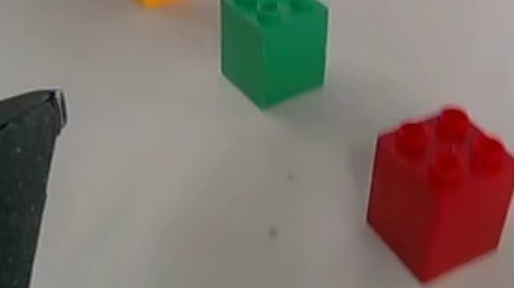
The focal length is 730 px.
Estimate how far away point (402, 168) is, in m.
0.228
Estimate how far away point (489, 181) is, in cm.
22.1
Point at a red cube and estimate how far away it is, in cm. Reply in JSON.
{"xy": [446, 176], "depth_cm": 21.5}
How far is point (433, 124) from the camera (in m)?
0.237
